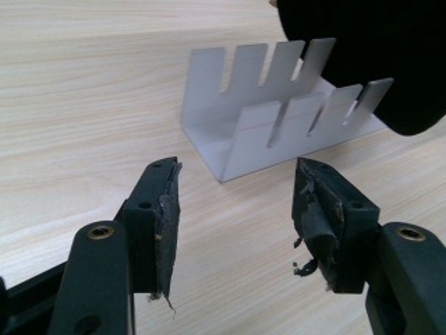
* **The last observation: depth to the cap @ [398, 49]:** 22.6 centimetres.
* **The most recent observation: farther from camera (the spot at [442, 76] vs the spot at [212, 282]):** The spot at [442, 76].
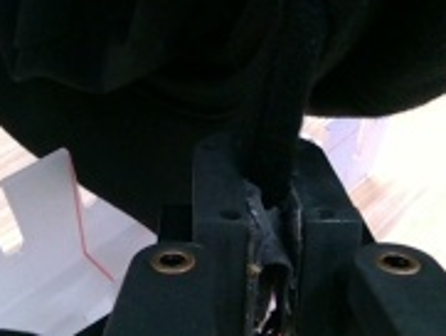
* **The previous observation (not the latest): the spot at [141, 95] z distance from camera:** 26.8 centimetres.
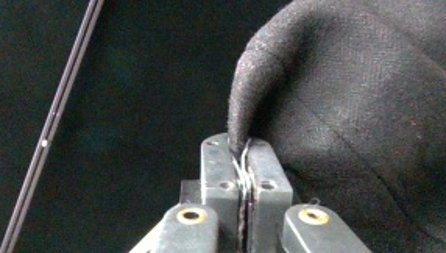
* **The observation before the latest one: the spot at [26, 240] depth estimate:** 21.4 centimetres.
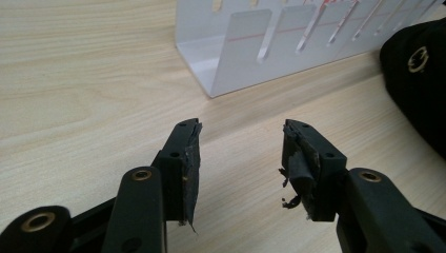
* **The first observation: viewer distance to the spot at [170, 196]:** 8.8 centimetres.
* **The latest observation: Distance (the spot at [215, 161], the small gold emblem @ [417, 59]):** 21.3 centimetres.
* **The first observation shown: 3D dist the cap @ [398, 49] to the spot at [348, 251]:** 20.7 centimetres.
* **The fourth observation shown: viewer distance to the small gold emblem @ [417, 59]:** 20.9 centimetres.
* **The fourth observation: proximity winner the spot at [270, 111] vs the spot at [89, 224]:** The spot at [89, 224].
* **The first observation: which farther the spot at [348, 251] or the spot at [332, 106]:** The spot at [332, 106].
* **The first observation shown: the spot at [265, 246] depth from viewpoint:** 19.3 centimetres.
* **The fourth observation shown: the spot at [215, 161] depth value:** 14.7 centimetres.
